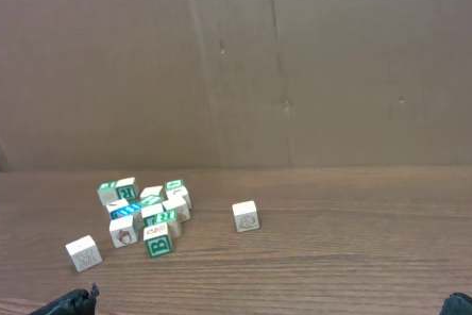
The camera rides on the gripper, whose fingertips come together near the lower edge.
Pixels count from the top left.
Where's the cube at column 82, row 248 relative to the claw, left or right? left
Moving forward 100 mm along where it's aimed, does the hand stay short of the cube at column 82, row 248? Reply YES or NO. YES
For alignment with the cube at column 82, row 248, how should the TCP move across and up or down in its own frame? left by 247 mm, then down by 184 mm
